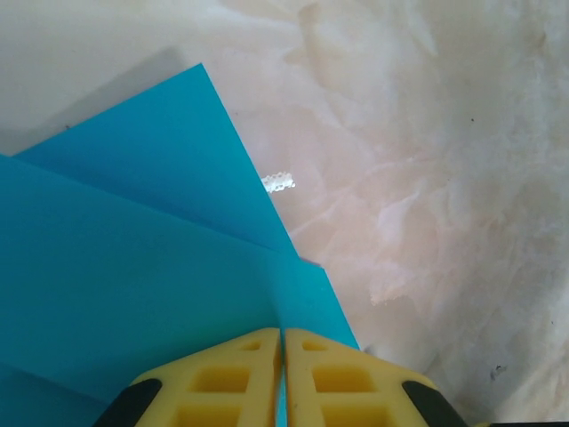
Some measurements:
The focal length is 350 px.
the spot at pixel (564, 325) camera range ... 19.7 cm
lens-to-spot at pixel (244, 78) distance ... 8.4 cm
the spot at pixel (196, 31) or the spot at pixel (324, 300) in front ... the spot at pixel (196, 31)
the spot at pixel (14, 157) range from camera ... 6.2 cm
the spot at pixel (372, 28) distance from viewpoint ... 10.5 cm
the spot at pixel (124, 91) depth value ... 7.1 cm
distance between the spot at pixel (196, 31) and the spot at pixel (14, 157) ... 4.5 cm
